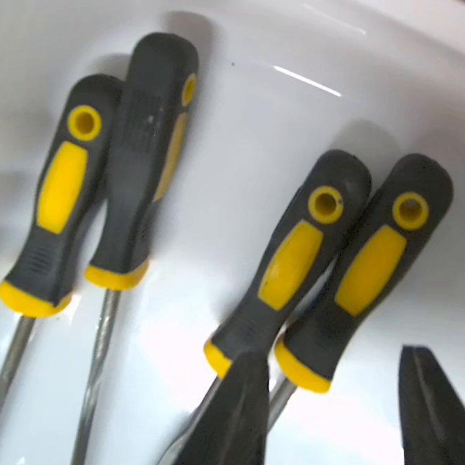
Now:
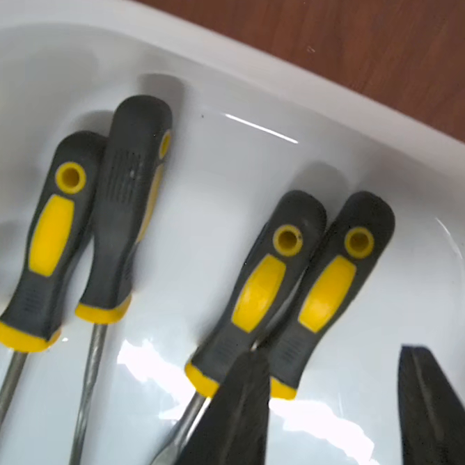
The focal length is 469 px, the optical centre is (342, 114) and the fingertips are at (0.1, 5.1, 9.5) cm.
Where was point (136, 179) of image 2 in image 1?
[155, 125]
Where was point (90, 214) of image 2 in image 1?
[104, 165]
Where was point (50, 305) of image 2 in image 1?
[59, 267]
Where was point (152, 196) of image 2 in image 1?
[174, 149]
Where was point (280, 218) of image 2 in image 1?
[317, 180]
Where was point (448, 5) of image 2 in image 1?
out of view
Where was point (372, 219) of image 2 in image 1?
[426, 185]
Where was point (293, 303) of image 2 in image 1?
[330, 279]
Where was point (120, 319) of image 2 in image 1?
[135, 287]
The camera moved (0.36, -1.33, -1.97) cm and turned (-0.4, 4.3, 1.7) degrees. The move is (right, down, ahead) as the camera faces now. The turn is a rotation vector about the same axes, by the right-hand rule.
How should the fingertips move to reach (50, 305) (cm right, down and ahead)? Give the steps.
Match in image 1: (59, 267)
Lens distortion: small
Without the rotation = (59, 267) rotated by (0.4, -4.3, -1.7) degrees = (14, 280)
Disparity in x = 14 - 50 = -36 px
Pixels from centre = 14 - 342 = -328 px
Depth = (focal length × move right - pixels from centre × move ahead) / disparity = (469 × 0.36 - (-328) × (-1.97)) / (-36) = (168.84 - 646.16) / (-36) = -477.32 / (-36) = 13.3 cm
Right of the camera ≈ -8.3 cm
Down from the camera ≈ 5.0 cm
From the fingertips = (right, down, depth) - fingertips = (-8.3, 5.0, 13.3) - (0.1, 5.1, 9.5) = (-8.4, -0.1, 3.8) cm
Between the fingers? no
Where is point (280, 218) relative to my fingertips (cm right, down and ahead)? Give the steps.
Match in image 1: (317, 180)
Lens distortion: small
Without the rotation = (317, 180) rotated by (0.4, -4.3, -1.7) degrees = (283, 178)
Disparity in y = 178 - 218 = -40 px
Pixels from centre = 178 - 114 = 64 px
Depth = (focal length × move down - pixels from centre × move ahead) / disparity = (469 × (-1.33) - 64 × (-1.97)) / (-40) = (-623.77 - (-126.08)) / (-40) = -497.69 / (-40) = 12.4 cm
Right of the camera ≈ -1.6 cm
Down from the camera ≈ 2.6 cm
From the fingertips = (right, down, depth) - fingertips = (-1.6, 2.6, 12.4) - (0.1, 5.1, 9.5) = (-1.7, -2.5, 2.9) cm
Between the fingers? no
